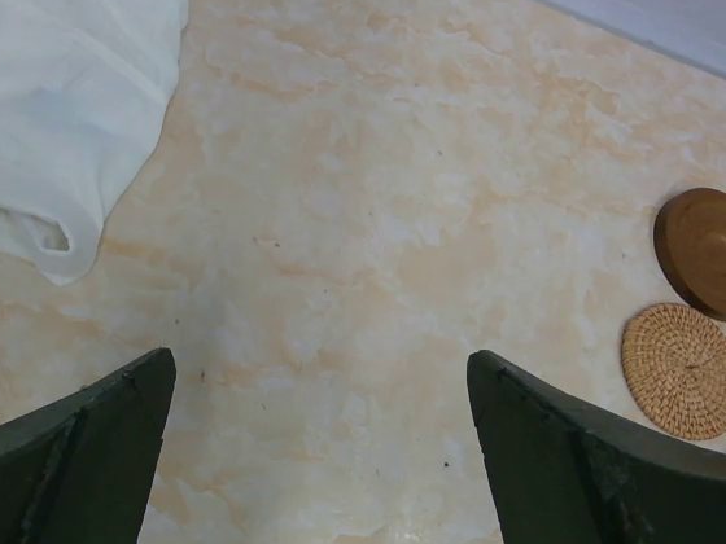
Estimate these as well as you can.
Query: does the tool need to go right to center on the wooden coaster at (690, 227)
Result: yes
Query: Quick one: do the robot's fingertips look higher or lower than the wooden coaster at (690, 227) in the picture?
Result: lower
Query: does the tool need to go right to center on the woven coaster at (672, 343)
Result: yes
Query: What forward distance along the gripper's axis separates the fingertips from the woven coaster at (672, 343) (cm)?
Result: 13 cm
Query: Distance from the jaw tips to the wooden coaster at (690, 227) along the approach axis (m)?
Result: 0.22 m
